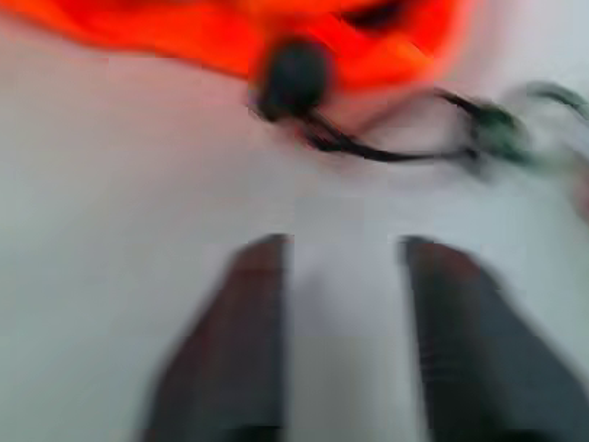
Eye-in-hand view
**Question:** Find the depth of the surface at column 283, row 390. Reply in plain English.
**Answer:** The distance between the lens and the surface at column 283, row 390 is 0.064 m.

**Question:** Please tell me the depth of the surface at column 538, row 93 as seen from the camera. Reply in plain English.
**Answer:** The camera is separated from the surface at column 538, row 93 by 0.167 m.

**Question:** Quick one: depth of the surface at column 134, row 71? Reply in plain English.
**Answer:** The depth at the surface at column 134, row 71 is 0.156 m.

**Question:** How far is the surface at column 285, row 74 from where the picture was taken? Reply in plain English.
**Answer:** The surface at column 285, row 74 is at a depth of 0.125 m.

